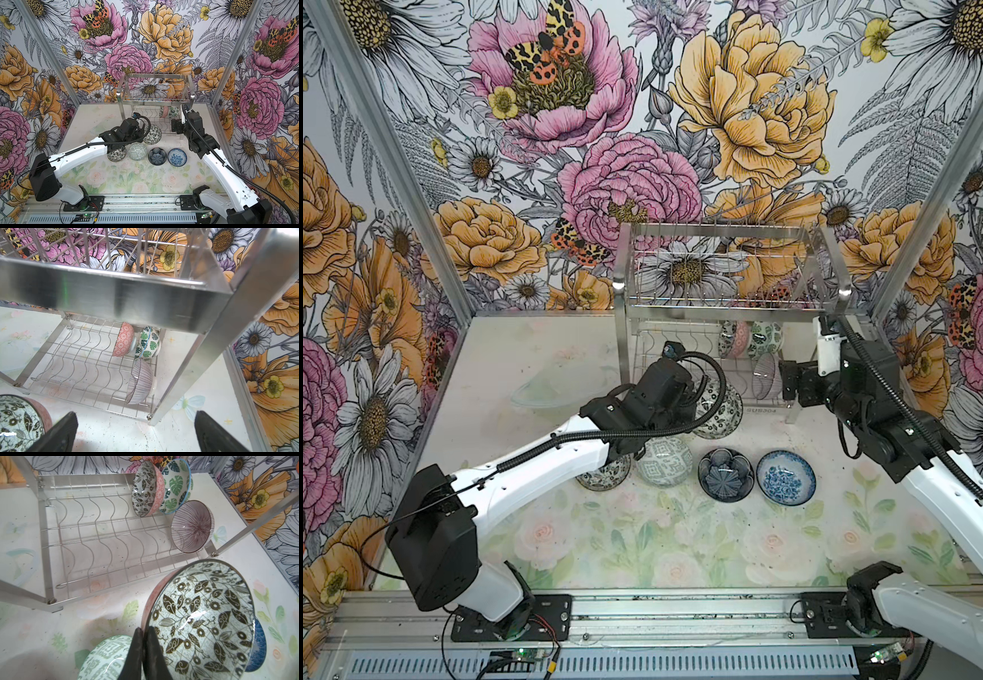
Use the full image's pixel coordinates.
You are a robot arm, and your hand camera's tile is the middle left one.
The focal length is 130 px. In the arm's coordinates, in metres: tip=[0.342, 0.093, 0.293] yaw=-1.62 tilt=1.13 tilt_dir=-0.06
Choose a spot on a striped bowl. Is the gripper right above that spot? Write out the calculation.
Striped bowl: pixel (141, 381)
Where the gripper would land: (131, 441)
Offset right in the picture ~ 0.018 m
Offset up in the picture ~ 0.094 m
Picture right, in the arm's axes = (cos(yaw), sin(yaw)) = (cos(-1.62), sin(-1.62)) = (-0.049, -0.999)
Picture up, in the arm's axes = (-sin(yaw), cos(yaw)) = (0.999, -0.049)
Move = offset right * picture right + offset up * picture up = 0.018 * (-0.049, -0.999) + 0.094 * (0.999, -0.049) = (0.093, -0.023) m
Goal = tip + move = (0.342, 0.093) + (0.093, -0.023) = (0.435, 0.070) m
Length of the move = sqrt(0.093**2 + (-0.023)**2) = 0.096 m
Lined up (within 0.02 m)? 0.096 >= 0.02, so no
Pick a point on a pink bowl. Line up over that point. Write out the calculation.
Pink bowl: pixel (124, 339)
Where the gripper would land: (131, 441)
Offset right in the picture ~ -0.025 m
Offset up in the picture ~ 0.217 m
Picture right, in the arm's axes = (cos(yaw), sin(yaw)) = (cos(-1.62), sin(-1.62)) = (-0.049, -0.999)
Picture up, in the arm's axes = (-sin(yaw), cos(yaw)) = (0.999, -0.049)
Move = offset right * picture right + offset up * picture up = -0.025 * (-0.049, -0.999) + 0.217 * (0.999, -0.049) = (0.218, 0.014) m
Goal = tip + move = (0.342, 0.093) + (0.218, 0.014) = (0.560, 0.107) m
Length of the move = sqrt(0.218**2 + 0.014**2) = 0.218 m
Lined up to begin with (within 0.02 m)? 0.218 >= 0.02, so no
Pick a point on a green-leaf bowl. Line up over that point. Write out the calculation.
Green-leaf bowl: pixel (149, 342)
Where the gripper would land: (131, 441)
Offset right in the picture ~ 0.045 m
Offset up in the picture ~ 0.200 m
Picture right, in the arm's axes = (cos(yaw), sin(yaw)) = (cos(-1.62), sin(-1.62)) = (-0.049, -0.999)
Picture up, in the arm's axes = (-sin(yaw), cos(yaw)) = (0.999, -0.049)
Move = offset right * picture right + offset up * picture up = 0.045 * (-0.049, -0.999) + 0.200 * (0.999, -0.049) = (0.198, -0.055) m
Goal = tip + move = (0.342, 0.093) + (0.198, -0.055) = (0.540, 0.038) m
Length of the move = sqrt(0.198**2 + (-0.055)**2) = 0.205 m
Lined up to begin with (within 0.02 m)? 0.205 >= 0.02, so no
